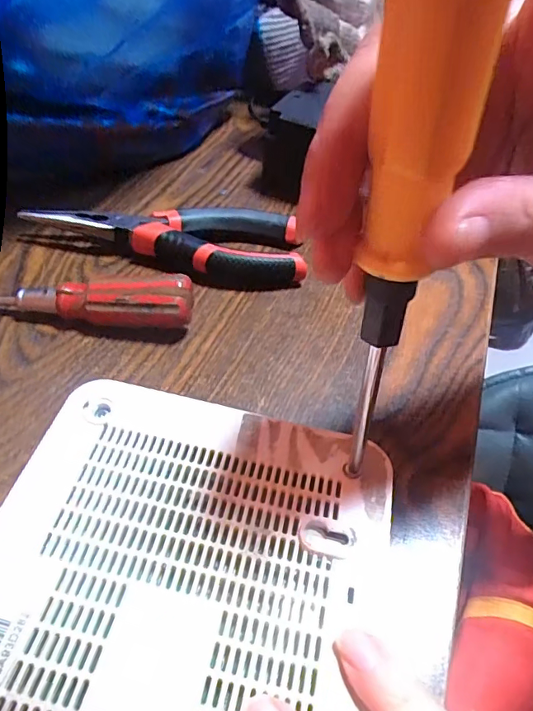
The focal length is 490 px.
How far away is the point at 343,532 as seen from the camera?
15.5 centimetres

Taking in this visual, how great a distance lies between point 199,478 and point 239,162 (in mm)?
269

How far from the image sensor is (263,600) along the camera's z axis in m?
0.14

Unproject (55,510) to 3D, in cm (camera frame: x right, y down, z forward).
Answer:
(-6.5, 4.8, 15.3)

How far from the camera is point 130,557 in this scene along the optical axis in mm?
147

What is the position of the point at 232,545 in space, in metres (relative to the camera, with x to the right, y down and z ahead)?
(-0.011, 0.059, 0.152)

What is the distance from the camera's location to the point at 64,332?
24.1 centimetres

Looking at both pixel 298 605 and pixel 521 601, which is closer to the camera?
pixel 298 605

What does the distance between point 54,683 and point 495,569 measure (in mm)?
289

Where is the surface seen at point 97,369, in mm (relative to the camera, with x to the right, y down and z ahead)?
(-78, 6, 228)

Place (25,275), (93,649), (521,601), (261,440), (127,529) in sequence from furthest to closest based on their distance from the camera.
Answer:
(521,601) → (25,275) → (261,440) → (127,529) → (93,649)

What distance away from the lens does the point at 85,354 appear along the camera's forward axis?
0.23 metres

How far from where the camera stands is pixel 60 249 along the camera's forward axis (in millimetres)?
283

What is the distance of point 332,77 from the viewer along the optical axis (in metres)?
0.34

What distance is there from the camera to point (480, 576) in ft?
1.03

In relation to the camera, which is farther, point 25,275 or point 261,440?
point 25,275

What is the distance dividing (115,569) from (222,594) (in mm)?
32

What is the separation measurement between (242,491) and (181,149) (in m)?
0.28

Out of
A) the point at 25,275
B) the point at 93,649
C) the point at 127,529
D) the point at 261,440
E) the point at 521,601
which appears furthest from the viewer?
the point at 521,601

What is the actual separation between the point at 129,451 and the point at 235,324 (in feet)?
0.34

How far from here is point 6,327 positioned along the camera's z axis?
23.8 centimetres

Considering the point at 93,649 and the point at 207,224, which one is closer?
the point at 93,649
